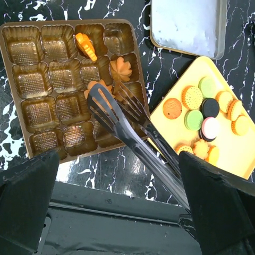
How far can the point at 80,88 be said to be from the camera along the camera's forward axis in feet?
1.044

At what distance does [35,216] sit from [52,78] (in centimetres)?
23.7

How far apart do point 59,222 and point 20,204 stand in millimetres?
272

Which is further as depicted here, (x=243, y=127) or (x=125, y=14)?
(x=243, y=127)

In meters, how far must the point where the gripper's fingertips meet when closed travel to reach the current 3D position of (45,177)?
0.052

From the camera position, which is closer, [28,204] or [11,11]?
[28,204]

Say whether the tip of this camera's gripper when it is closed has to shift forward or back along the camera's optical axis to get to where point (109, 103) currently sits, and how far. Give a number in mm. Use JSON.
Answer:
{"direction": "forward", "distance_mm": 87}

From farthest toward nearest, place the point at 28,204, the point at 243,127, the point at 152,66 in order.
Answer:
the point at 243,127
the point at 152,66
the point at 28,204

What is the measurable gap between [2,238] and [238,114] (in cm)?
49.8

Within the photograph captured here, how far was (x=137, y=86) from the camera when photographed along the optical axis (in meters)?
0.320

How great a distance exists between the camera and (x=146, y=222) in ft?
1.314

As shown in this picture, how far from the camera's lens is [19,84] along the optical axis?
28.2cm

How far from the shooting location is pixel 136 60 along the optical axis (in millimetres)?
308

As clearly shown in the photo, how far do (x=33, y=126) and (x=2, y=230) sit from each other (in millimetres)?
238

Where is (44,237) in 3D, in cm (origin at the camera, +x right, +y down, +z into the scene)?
(-12.7, 16.9, 31.0)

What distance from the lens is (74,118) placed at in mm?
318

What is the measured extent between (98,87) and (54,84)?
0.332ft

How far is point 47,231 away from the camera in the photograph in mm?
312

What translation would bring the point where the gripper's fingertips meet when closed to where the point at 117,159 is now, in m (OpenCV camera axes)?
(-0.013, 0.035, 0.217)

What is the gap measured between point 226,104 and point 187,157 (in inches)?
14.65

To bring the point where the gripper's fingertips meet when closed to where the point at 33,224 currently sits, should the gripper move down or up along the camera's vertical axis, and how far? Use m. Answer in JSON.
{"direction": "down", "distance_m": 0.030}

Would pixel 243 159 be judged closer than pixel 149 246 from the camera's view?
No

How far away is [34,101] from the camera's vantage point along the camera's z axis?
0.959 feet

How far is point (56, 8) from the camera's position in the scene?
0.310 m

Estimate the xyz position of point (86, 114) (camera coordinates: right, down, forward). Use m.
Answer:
(-0.064, -0.020, 0.323)

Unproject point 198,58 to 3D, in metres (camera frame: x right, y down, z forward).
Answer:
(0.142, -0.138, 0.419)

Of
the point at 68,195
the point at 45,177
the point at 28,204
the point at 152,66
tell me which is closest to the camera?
the point at 28,204
